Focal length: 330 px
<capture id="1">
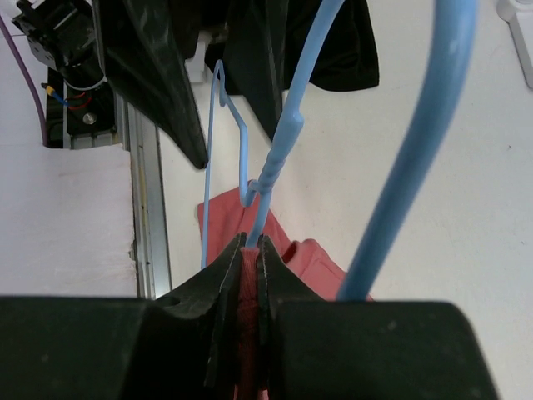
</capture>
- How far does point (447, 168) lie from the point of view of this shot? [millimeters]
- 488 mm
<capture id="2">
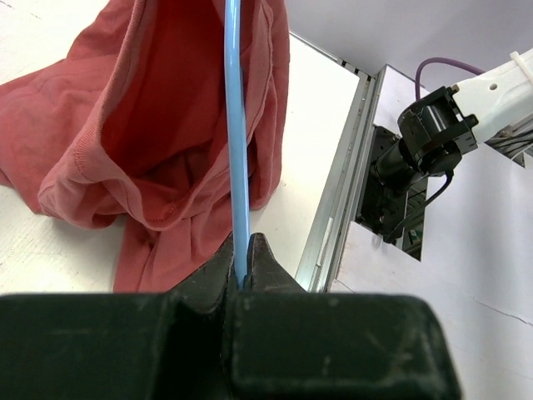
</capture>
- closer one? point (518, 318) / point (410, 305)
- point (410, 305)
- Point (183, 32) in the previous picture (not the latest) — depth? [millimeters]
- 195 mm
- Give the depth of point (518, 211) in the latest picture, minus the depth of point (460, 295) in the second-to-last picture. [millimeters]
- 173 mm
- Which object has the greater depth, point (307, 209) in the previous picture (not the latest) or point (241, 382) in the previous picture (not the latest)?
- point (307, 209) in the previous picture (not the latest)
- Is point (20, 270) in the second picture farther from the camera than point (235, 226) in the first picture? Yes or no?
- no
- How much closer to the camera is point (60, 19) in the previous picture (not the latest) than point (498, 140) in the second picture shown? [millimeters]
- 283 mm
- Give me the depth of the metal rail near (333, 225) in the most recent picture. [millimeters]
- 430 mm
